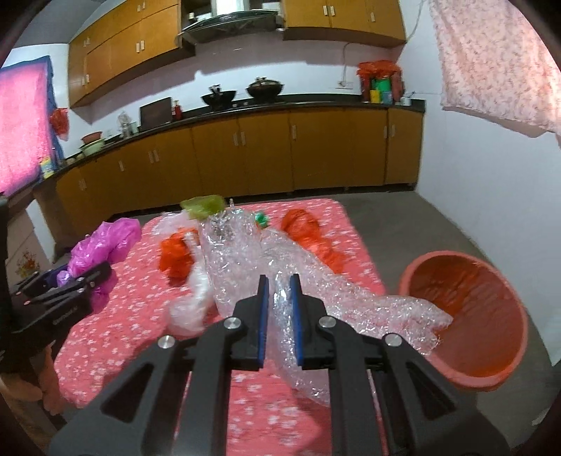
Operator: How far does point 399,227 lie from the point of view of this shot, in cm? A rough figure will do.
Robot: ~128 centimetres.
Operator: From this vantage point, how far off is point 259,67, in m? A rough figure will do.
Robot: ~1.62 metres.
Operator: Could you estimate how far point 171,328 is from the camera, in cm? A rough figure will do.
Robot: ~25 centimetres.
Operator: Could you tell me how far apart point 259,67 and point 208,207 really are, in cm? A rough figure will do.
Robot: ~196 centimetres.
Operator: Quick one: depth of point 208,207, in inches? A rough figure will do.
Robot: ~14 inches.
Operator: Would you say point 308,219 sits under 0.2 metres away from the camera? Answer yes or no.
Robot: No.
